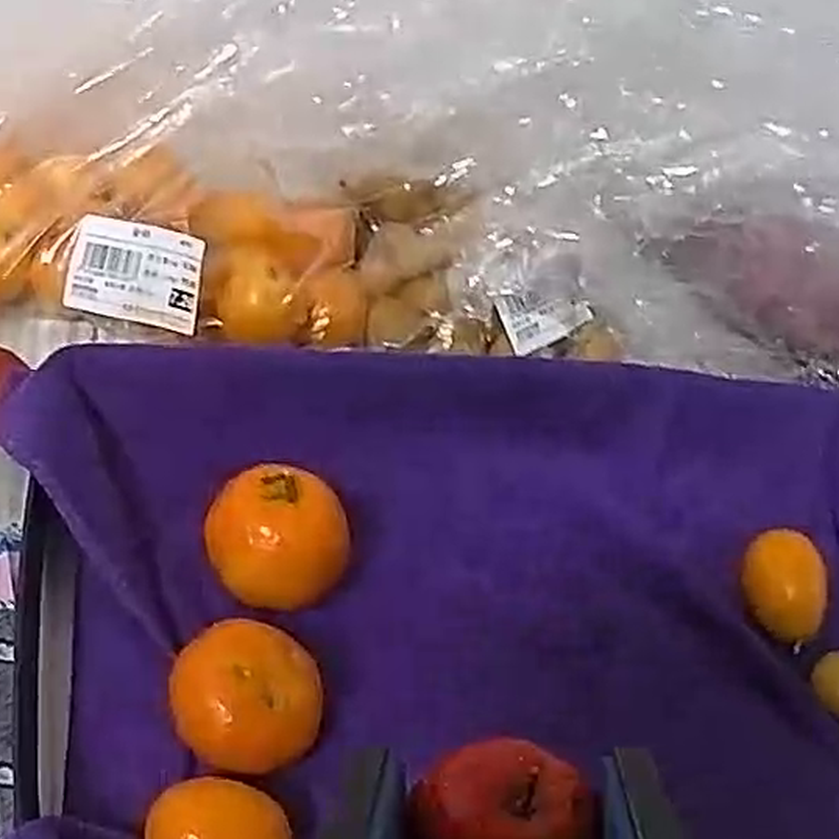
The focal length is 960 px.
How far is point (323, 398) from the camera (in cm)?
32.0
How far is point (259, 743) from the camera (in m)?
0.236
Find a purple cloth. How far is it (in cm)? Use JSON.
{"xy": [546, 479], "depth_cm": 34.9}
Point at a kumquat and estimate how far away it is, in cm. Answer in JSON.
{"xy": [783, 584], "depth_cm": 32.6}
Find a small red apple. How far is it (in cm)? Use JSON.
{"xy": [507, 825], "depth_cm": 10.8}
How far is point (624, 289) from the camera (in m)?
0.371
